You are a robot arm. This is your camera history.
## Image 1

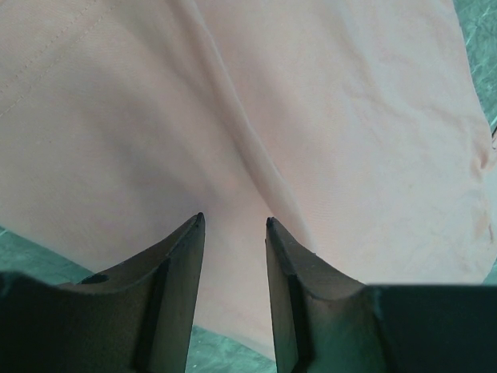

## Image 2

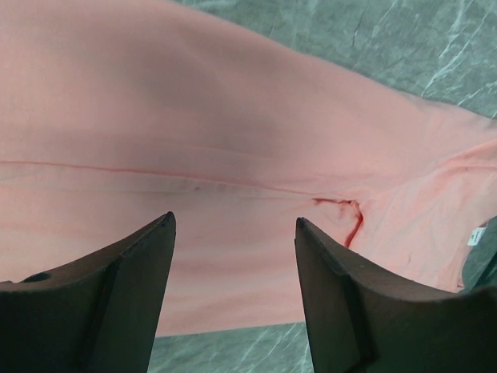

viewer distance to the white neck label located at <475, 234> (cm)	39.5
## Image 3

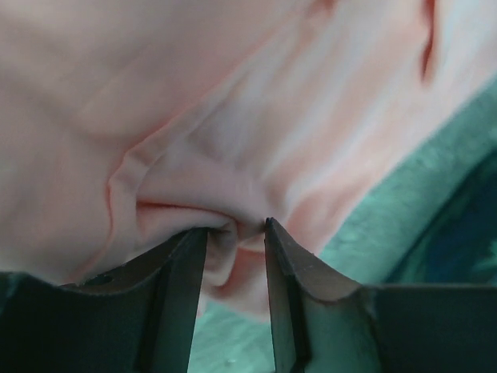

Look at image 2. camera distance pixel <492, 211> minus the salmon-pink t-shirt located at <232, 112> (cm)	19.5
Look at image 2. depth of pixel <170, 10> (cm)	15.1
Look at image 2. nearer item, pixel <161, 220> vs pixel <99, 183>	pixel <161, 220>
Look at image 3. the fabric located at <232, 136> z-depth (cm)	12.9
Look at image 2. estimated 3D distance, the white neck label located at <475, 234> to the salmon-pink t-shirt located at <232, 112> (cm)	37.7
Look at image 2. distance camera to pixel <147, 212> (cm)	19.1
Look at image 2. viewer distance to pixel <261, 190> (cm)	22.2
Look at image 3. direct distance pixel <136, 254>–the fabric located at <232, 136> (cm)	6.0
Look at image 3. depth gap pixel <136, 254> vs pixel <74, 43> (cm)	3.7
